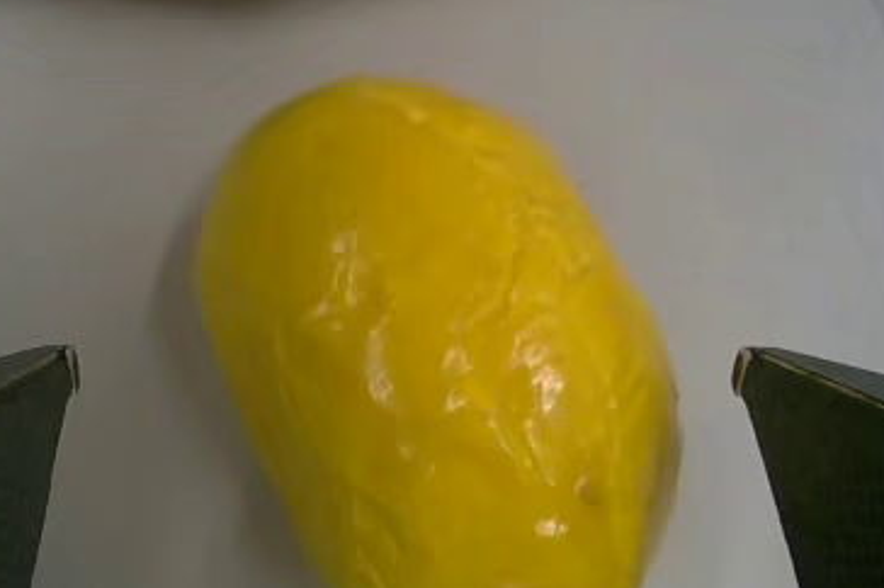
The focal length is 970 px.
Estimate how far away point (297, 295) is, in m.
0.098
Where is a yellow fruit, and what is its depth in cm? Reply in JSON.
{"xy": [440, 351], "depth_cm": 9.5}
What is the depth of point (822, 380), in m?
0.086
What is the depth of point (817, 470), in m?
0.087
